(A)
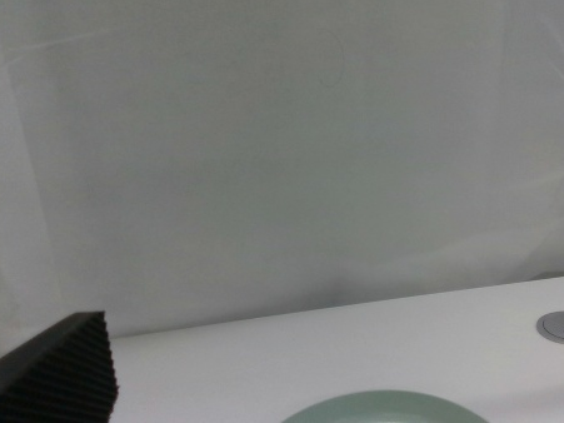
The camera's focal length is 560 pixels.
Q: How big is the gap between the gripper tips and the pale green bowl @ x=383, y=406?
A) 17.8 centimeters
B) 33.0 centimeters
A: B) 33.0 centimeters
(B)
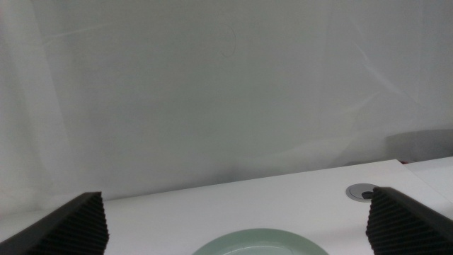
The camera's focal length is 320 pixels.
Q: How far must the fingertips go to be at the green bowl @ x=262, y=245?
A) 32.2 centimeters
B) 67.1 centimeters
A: A) 32.2 centimeters
